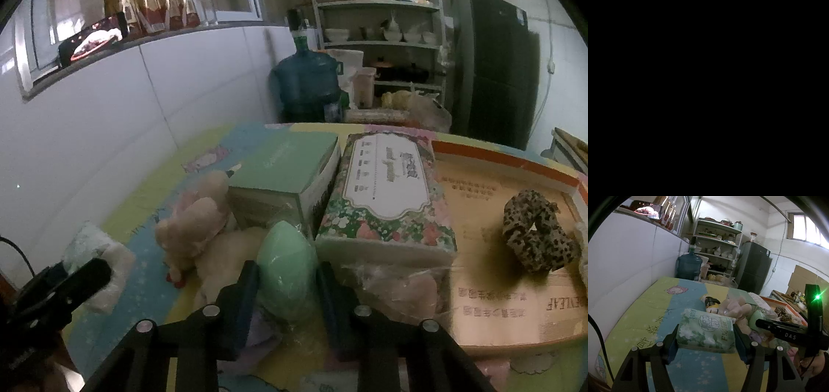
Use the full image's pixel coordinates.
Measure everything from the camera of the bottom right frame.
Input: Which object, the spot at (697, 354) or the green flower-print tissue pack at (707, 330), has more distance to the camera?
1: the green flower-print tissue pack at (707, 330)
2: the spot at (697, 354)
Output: 2
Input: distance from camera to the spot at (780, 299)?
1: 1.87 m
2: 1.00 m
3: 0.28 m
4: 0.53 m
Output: 2
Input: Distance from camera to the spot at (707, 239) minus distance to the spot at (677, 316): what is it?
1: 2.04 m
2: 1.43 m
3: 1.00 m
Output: 2
